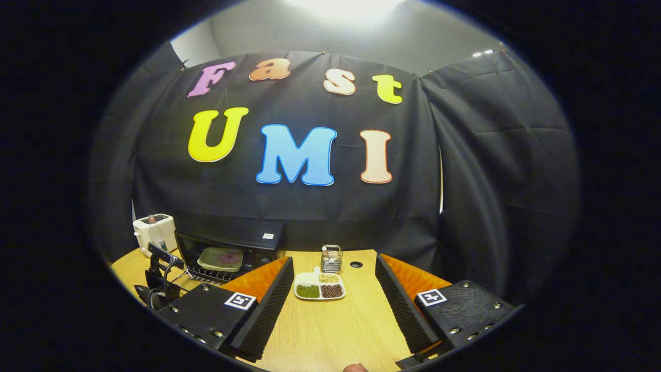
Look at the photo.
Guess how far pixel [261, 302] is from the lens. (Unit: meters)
0.067 m.

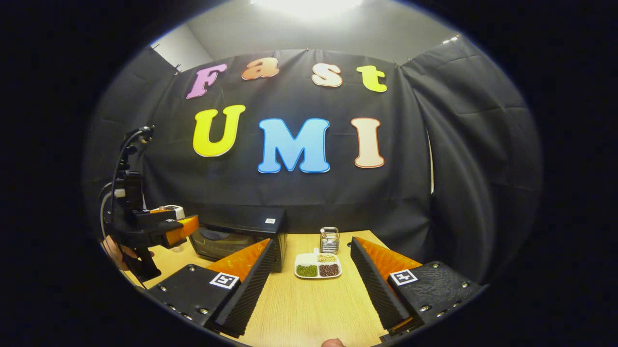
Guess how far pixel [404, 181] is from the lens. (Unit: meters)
0.730 m.

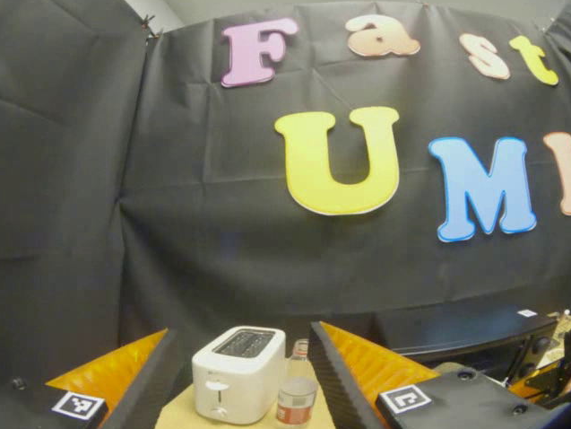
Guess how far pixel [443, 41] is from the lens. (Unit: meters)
0.804 m.

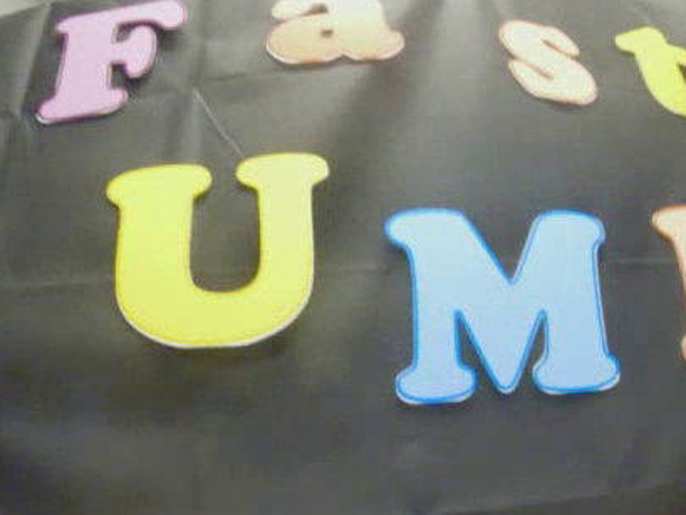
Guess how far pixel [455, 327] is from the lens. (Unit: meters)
0.781 m.

